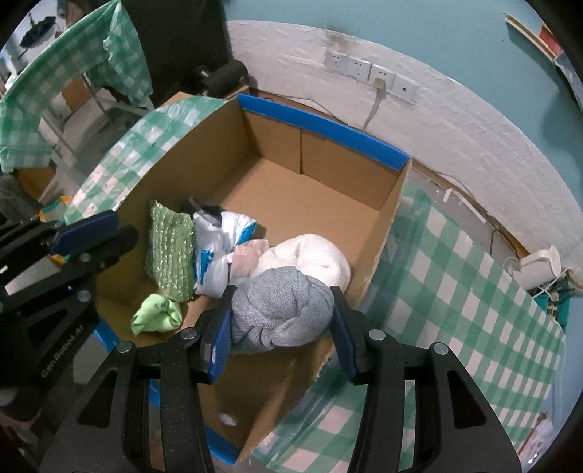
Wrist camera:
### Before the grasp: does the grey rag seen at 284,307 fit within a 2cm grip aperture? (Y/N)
N

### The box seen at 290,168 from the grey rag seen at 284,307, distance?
25.9cm

